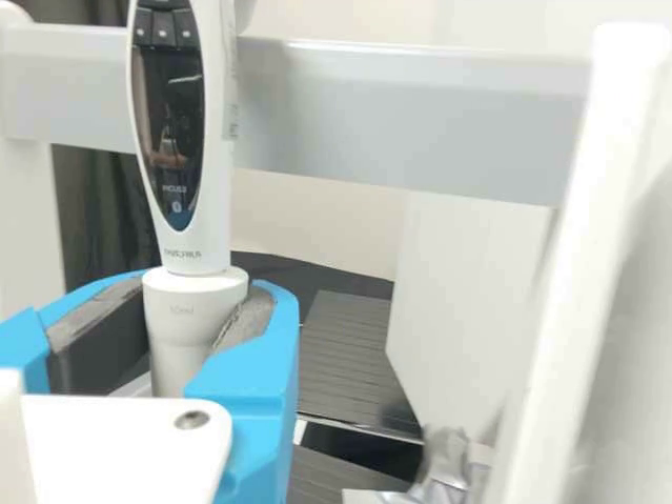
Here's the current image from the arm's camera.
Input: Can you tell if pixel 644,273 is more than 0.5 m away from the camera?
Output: No
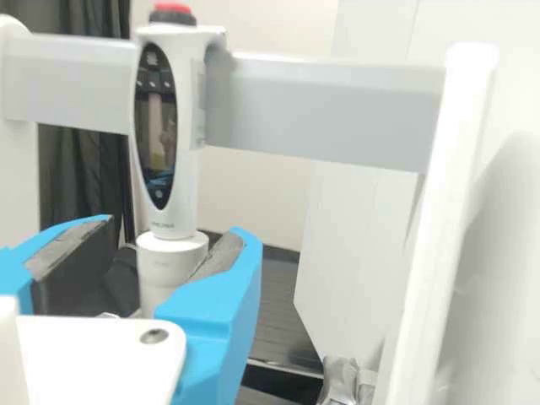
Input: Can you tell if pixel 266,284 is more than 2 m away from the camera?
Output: No
